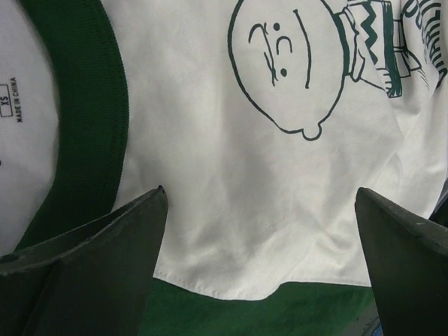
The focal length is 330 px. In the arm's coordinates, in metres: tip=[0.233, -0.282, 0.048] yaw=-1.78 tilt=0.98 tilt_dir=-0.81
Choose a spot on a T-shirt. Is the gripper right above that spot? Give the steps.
T-shirt: pixel (270, 92)
Going straight down, the gripper lands at: (224, 186)
Offset right in the picture ≈ 0.037 m
Offset up in the picture ≈ 0.051 m
Picture right, in the arm's axes = (cos(yaw), sin(yaw)) = (cos(-1.78), sin(-1.78)) = (-0.208, -0.978)
Picture up, in the arm's axes = (-sin(yaw), cos(yaw)) = (0.978, -0.208)
Move = offset right × picture right + offset up × picture up = 0.037 × (-0.208, -0.978) + 0.051 × (0.978, -0.208) = (0.042, -0.047) m
Goal = tip + move = (0.233, -0.282) + (0.042, -0.047) = (0.275, -0.329) m
Length of the move = √(0.042² + (-0.047)²) = 0.063 m
Lined up (within 0.02 m)? 0.063 ≥ 0.02, so no
